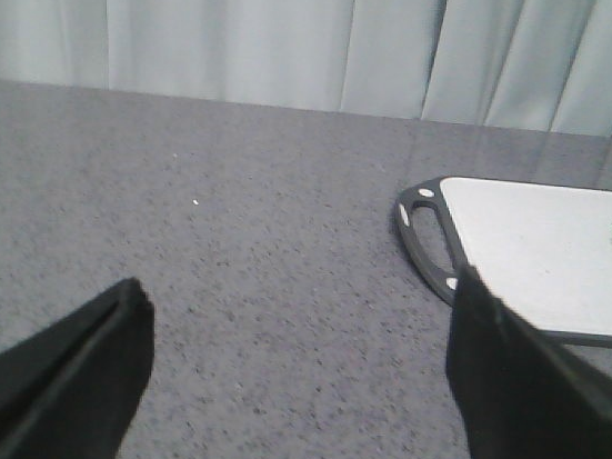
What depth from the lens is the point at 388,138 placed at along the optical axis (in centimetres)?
68.6

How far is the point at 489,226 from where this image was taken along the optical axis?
516 mm

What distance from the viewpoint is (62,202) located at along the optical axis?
0.49m

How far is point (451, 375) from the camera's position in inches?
4.62

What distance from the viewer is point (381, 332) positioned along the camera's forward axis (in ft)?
1.29

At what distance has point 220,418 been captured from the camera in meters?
0.32

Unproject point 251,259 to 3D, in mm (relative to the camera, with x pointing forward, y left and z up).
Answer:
(448, 45, -24)

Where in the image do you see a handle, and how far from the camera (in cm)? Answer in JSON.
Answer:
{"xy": [425, 236], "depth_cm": 50.2}

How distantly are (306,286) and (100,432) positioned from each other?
33.7 centimetres

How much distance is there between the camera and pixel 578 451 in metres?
0.08

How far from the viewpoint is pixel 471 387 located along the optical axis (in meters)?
0.11

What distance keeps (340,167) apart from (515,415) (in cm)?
52.2

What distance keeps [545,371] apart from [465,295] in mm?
30

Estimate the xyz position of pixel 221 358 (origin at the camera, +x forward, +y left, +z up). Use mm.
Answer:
(359, 54, -83)

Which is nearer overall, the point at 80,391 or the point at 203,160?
the point at 80,391

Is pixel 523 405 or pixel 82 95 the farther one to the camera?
pixel 82 95

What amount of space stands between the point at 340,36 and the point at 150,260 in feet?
1.35

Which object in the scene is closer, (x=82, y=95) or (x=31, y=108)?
(x=31, y=108)
